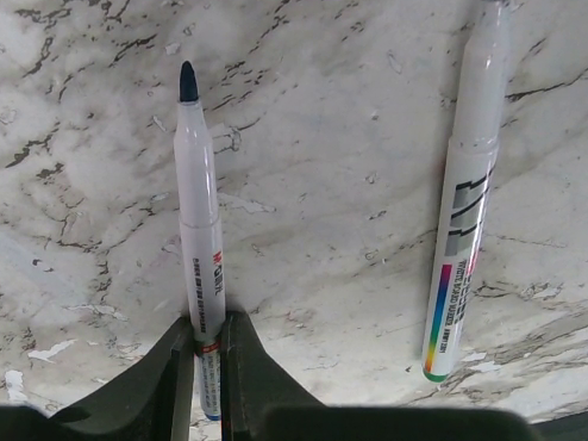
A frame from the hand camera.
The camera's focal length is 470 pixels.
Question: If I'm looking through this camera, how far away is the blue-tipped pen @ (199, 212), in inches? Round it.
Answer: Looks like 4 inches.

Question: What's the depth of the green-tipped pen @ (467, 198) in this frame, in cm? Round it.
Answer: I'd estimate 10 centimeters.

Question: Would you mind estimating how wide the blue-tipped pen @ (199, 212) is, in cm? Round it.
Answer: Probably around 1 centimeter.

